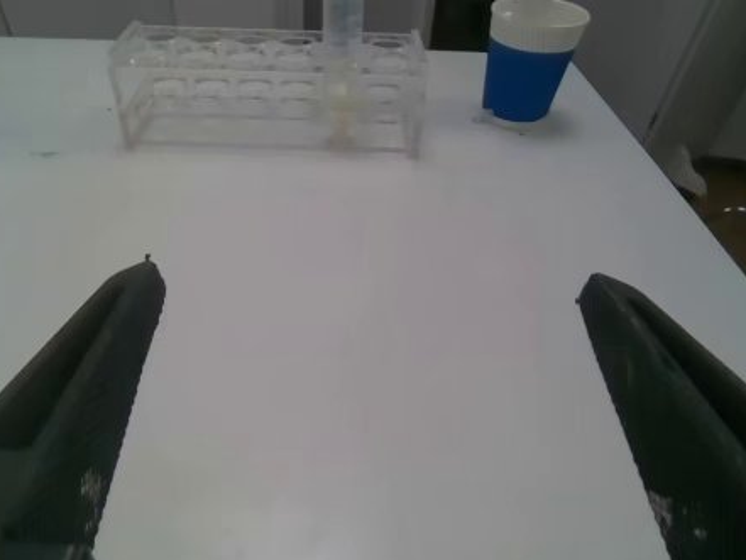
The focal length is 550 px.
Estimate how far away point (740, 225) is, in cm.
154.2
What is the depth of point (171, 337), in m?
0.299
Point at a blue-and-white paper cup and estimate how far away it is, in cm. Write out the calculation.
Location: (538, 26)
Edge pixels: (487, 58), (568, 66)
Size in pixels = √((568 − 487)² + (66 − 58)²) = 81 px
Actual size ≈ 6.6 cm
Distance = focal length × actual size / size in pixels = 550 × 6.6 / 81 = 44.8 cm
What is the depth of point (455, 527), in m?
0.229
